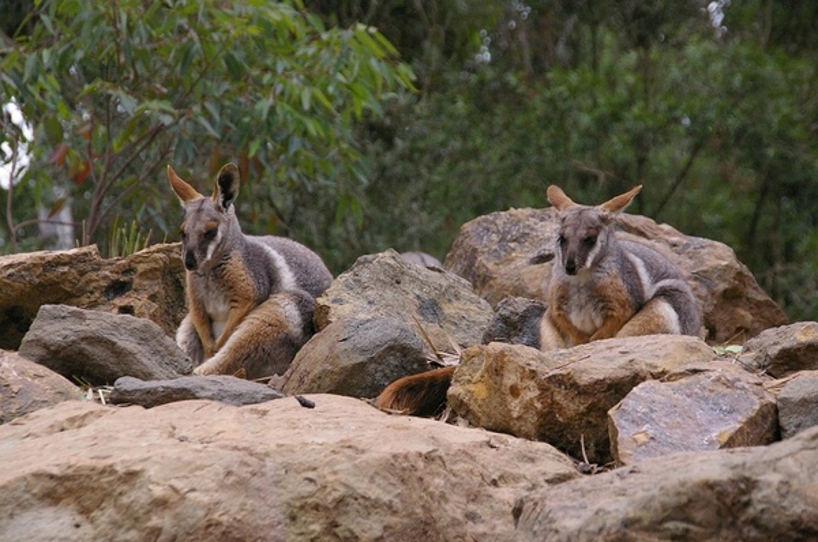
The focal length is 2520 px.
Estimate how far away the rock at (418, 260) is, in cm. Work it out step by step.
Edges: (400, 254), (442, 265)
Actual span ≈ 39.8 cm
Span in pixels = sqrt((442 - 400)^2 + (265 - 254)^2) = 43 px
Depth = focal length * actual span / span in pixels = 2520 * 39.8 / 43 = 2332.5 cm
